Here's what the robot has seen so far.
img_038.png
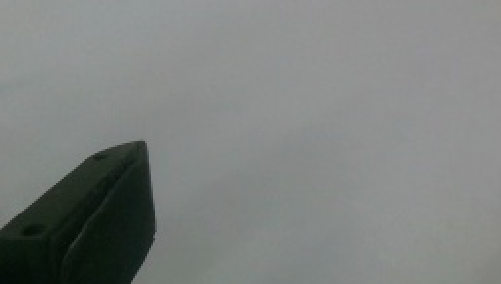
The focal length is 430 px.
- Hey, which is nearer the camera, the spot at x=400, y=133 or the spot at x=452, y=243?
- the spot at x=452, y=243
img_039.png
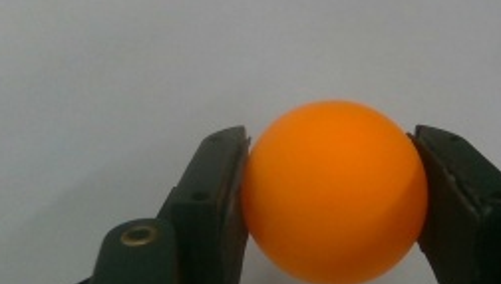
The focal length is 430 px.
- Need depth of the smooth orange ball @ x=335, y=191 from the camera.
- 6.7 centimetres
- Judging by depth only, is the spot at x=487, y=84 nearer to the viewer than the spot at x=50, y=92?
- no
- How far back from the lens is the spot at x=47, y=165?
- 14.7 centimetres
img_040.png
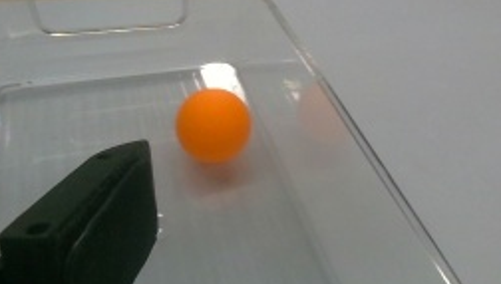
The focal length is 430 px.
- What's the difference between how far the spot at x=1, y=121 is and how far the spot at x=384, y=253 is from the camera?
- 4.6 centimetres
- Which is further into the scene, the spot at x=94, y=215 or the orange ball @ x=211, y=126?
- the orange ball @ x=211, y=126
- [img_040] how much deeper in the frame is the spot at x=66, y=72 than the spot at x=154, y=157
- 4.6 centimetres
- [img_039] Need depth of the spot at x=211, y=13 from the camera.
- 19.5 centimetres
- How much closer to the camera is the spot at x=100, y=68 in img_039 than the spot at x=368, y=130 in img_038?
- 5.2 centimetres
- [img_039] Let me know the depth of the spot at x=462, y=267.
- 6.9 centimetres
